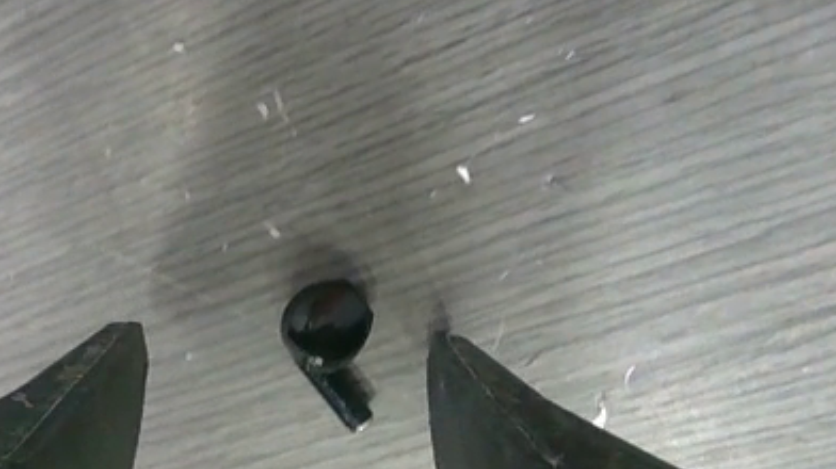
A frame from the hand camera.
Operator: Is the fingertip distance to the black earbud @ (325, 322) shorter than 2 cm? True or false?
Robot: true
